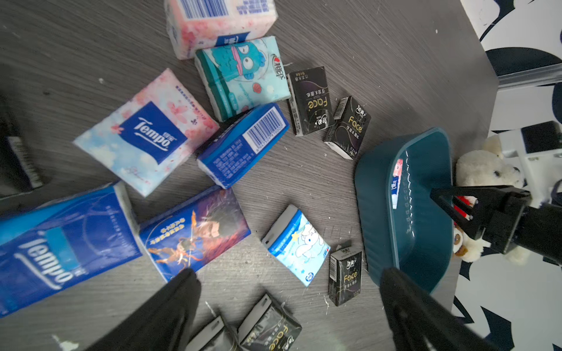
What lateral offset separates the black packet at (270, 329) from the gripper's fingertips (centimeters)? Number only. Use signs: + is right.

-1.6

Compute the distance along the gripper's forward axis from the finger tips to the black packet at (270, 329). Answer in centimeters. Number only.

5.4

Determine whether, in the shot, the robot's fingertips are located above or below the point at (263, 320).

above

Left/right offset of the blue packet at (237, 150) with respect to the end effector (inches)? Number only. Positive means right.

-1.4

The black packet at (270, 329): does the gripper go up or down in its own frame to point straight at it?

down

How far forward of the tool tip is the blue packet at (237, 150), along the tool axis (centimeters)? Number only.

7.6

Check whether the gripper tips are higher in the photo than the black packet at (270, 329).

yes

